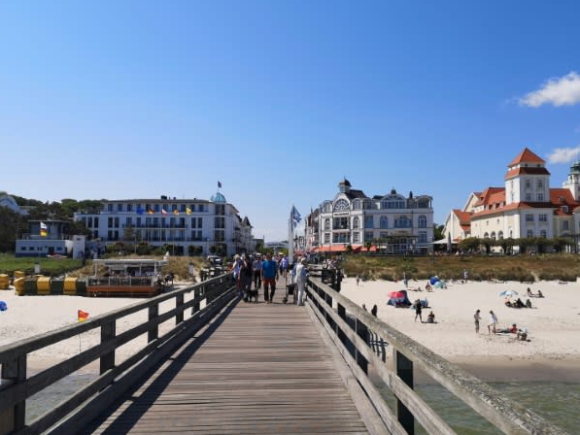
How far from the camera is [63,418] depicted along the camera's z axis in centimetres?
479

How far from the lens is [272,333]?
406 inches

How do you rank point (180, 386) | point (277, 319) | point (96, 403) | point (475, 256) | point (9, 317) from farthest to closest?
point (475, 256) > point (9, 317) > point (277, 319) > point (180, 386) > point (96, 403)

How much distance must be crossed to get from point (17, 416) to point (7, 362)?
0.48 m

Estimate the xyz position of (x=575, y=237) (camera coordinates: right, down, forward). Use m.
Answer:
(43.70, 3.10, 71.47)

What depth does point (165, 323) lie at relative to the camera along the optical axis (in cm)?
2565

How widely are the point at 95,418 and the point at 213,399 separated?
4.12 feet

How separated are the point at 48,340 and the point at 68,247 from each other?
266ft

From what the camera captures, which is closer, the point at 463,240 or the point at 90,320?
the point at 90,320

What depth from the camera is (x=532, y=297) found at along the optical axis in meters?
37.7

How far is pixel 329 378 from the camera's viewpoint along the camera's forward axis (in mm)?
6554

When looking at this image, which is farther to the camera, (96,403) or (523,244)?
(523,244)

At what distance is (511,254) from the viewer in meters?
69.3

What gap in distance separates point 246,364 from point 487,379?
12608 mm

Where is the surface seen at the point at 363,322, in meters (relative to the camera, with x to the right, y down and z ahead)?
(0.82, 1.16, 5.28)

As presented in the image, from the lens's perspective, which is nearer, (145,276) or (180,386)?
(180,386)

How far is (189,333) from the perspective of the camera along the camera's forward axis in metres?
10.2

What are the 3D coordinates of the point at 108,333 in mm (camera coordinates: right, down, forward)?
(-2096, 1348, 5740)

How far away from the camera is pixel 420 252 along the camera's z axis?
72754 mm

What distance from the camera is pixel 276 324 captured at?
11.6 metres

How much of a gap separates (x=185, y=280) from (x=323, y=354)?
42.2m

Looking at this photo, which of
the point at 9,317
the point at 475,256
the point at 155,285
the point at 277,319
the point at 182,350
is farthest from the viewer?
the point at 475,256

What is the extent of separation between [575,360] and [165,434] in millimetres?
20629
